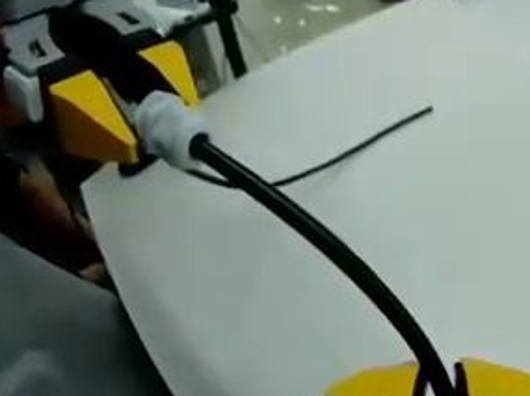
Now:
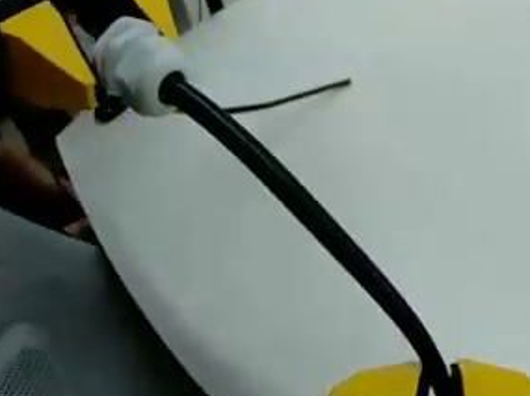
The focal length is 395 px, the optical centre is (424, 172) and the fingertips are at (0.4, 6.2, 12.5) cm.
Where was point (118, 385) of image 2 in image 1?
out of view
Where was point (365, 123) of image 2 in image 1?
[381, 190]
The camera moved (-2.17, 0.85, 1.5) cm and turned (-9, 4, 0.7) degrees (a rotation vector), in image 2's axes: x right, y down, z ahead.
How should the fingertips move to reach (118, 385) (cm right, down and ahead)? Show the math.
Match in image 1: out of view, so can't triangulate
Depth by eye ~ 17.9 cm
Right of the camera ~ -21.1 cm
Down from the camera ~ 14.7 cm
Offset = (right, down, depth) - fingertips = (-21.1, 14.7, 17.9) - (0.4, 6.2, 12.5) = (-21.5, 8.5, 5.4) cm
Between the fingers? no
